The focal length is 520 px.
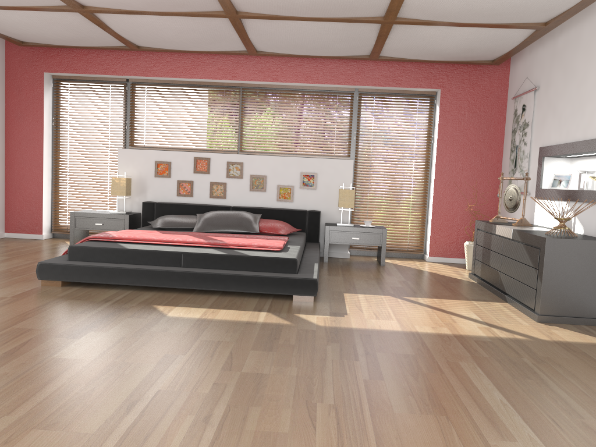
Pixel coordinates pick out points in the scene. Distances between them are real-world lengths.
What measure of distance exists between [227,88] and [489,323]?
4405 mm

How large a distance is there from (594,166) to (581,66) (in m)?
0.88

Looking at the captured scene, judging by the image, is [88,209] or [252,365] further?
[88,209]

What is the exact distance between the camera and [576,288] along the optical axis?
366 cm

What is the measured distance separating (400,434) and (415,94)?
5235 millimetres

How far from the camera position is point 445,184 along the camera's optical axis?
20.7 feet

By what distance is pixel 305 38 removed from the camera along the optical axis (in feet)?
16.8

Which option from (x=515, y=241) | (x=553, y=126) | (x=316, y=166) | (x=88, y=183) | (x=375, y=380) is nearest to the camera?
(x=375, y=380)

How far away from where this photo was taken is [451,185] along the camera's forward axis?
6309 mm

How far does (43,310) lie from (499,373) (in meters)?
2.77

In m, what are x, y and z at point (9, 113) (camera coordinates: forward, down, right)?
(6.50, -1.38, -3.64)

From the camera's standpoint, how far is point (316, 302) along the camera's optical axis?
3.93m

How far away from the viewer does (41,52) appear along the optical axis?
6.42 metres

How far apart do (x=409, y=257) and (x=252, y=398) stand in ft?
15.5

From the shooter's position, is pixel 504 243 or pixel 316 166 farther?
pixel 316 166

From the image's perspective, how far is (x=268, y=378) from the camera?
239cm

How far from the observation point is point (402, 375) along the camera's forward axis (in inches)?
99.1

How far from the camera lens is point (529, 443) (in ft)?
6.25

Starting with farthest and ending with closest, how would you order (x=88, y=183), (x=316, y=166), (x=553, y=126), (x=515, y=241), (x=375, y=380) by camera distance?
1. (x=88, y=183)
2. (x=316, y=166)
3. (x=553, y=126)
4. (x=515, y=241)
5. (x=375, y=380)

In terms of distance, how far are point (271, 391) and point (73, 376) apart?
0.89 meters

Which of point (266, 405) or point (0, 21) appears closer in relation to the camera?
point (266, 405)

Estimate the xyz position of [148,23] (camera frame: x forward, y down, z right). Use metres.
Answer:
(4.95, -1.92, -1.43)

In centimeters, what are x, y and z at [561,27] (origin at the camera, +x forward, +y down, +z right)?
(485, -185, 248)
